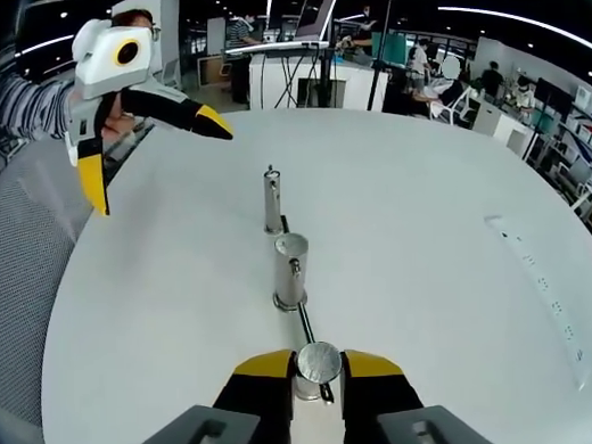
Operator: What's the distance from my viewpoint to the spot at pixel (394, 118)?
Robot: ~0.567 m
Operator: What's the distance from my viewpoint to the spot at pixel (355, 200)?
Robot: ~0.280 m
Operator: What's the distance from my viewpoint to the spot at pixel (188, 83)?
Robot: ~3.743 m
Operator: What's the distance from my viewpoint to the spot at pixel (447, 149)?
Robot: ~0.456 m
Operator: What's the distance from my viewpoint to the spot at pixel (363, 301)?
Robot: ~0.182 m
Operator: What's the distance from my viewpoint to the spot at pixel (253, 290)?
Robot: ~0.187 m
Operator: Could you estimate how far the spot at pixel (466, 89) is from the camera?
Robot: ~1.774 m
